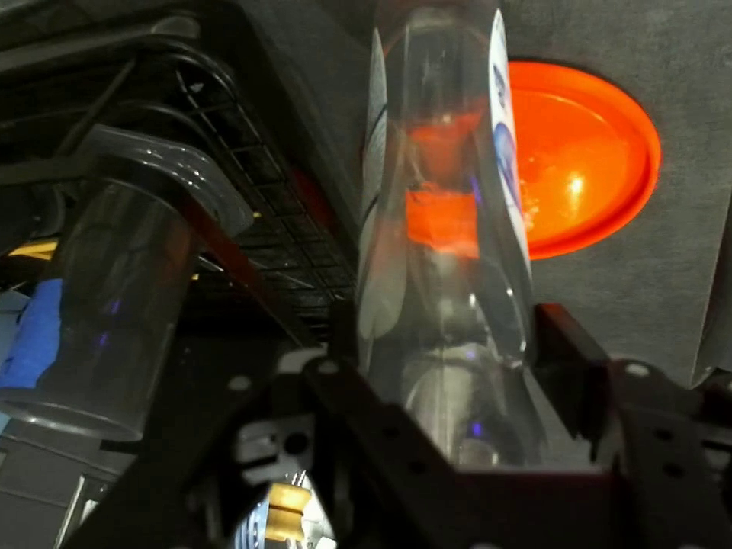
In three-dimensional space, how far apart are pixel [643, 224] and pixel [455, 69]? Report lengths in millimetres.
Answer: 228 millimetres
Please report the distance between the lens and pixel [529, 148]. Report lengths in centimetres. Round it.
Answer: 31 centimetres
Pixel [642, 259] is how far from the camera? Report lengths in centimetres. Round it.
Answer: 39 centimetres
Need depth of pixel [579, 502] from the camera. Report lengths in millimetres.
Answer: 88 millimetres
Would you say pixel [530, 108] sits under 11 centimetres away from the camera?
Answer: no
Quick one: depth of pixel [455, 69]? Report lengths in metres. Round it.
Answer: 0.18 metres
